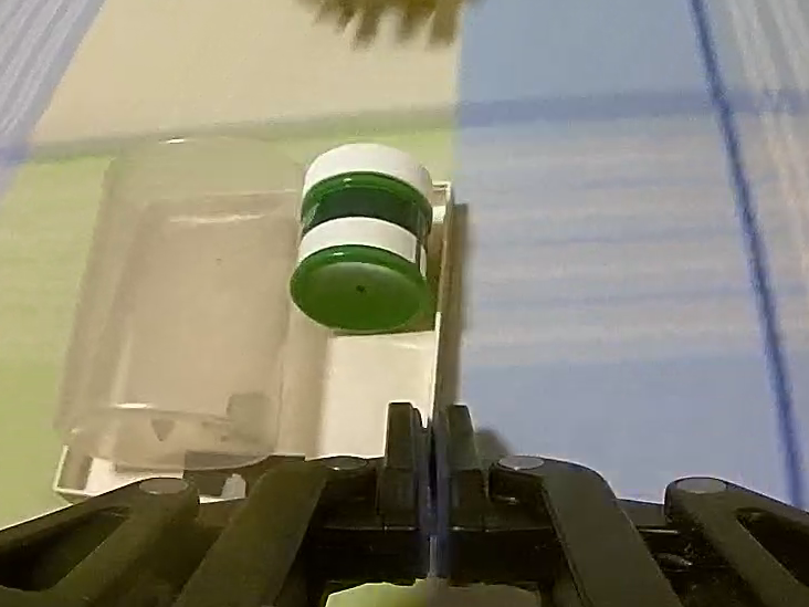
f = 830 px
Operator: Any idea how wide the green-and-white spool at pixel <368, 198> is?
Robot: 2.4cm.
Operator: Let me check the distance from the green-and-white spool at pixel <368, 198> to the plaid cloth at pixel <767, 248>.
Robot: 10.1cm.
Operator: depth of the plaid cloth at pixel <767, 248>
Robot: 19.1cm.
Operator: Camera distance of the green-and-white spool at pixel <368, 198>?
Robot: 15.7cm.
